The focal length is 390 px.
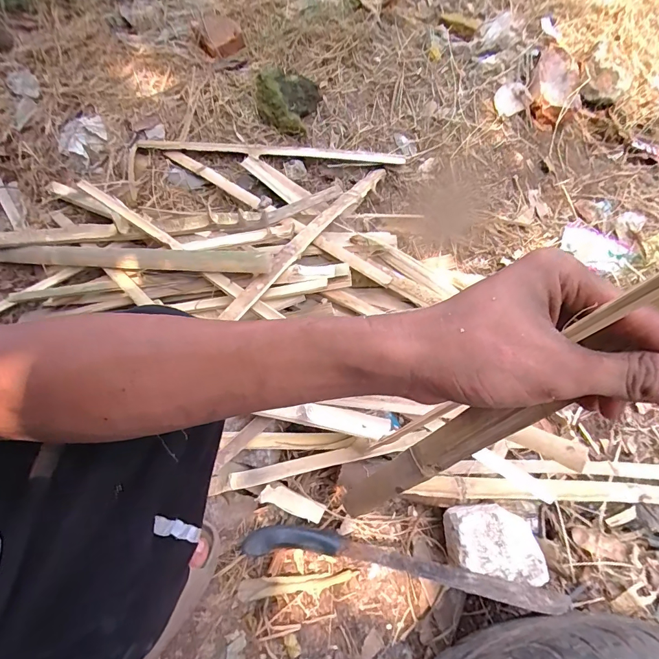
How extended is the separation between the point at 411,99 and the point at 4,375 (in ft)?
2.725

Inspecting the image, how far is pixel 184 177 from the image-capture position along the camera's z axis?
0.735 metres

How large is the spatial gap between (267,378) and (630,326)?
6.77 inches

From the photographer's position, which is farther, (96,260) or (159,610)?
(96,260)

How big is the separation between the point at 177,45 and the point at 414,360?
0.954 metres

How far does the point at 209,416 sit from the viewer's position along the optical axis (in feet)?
0.759

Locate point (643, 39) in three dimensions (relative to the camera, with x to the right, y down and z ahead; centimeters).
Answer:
(69.1, -63.8, 85.2)

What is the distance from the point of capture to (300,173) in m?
0.750

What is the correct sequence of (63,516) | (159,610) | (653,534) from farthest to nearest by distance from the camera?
(653,534), (159,610), (63,516)

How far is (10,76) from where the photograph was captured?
2.561 ft

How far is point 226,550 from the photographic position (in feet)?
1.787

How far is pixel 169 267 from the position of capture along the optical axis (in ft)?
1.991

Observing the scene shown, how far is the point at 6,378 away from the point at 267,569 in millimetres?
452

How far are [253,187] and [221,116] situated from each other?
174 mm

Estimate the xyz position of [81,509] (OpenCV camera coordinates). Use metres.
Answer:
(-0.180, 0.131, 0.282)

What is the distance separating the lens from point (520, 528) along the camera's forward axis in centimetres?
51.9

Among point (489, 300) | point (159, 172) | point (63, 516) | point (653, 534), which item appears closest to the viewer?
point (489, 300)

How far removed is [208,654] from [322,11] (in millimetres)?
1137

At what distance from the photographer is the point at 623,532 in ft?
1.876

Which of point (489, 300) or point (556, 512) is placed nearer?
point (489, 300)

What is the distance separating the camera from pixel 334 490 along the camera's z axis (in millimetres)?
605

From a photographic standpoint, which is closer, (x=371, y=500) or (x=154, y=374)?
(x=154, y=374)

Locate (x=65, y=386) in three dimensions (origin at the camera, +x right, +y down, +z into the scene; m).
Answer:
(-0.149, 0.032, 0.219)
